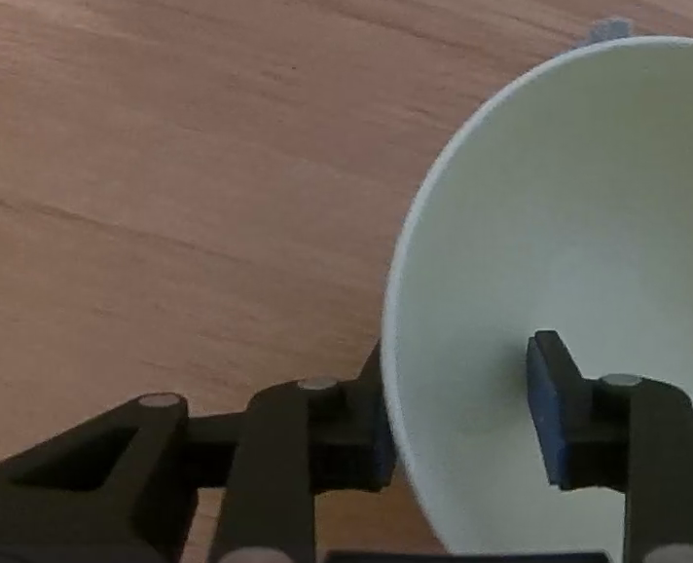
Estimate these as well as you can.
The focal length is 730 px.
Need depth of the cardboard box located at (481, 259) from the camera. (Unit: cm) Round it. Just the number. not found
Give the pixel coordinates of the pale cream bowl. (666, 248)
